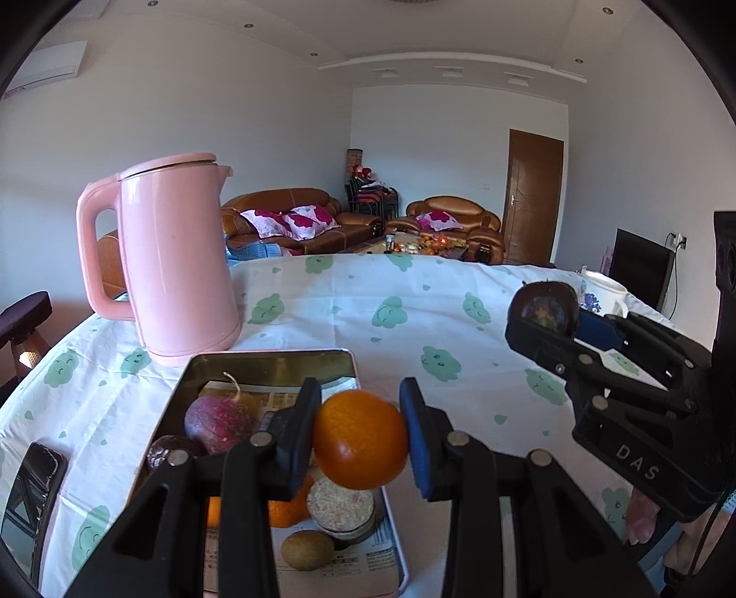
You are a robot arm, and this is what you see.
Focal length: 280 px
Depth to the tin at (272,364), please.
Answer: approx. 24.3 centimeters
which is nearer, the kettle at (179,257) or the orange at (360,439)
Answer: the orange
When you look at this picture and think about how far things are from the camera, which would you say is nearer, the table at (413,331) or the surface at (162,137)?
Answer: the table at (413,331)
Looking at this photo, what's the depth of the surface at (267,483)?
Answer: approx. 6.3 centimeters
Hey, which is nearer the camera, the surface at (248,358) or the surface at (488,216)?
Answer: the surface at (248,358)
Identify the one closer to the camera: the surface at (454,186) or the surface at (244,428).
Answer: the surface at (244,428)
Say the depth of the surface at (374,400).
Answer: approx. 10.0 centimeters
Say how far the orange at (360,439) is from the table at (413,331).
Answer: approx. 28.9 centimeters
